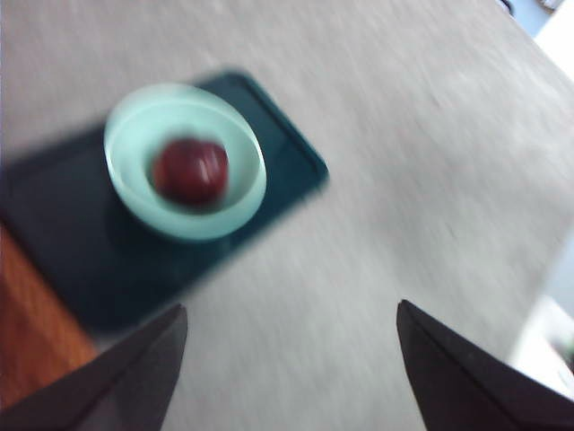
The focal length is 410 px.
Depth reading at pixel (253, 355)?
Answer: 13.1 inches
Compare the depth of pixel (92, 195) and pixel (421, 301). Which is farther?
Answer: Pixel (421, 301)
Is pixel (216, 389) less than 5 inches from the camera?
Answer: No
Depth estimate for pixel (228, 46), please.
Answer: 18.4 inches
Tell me if pixel (463, 40) is farther away than pixel (327, 227).
Answer: Yes
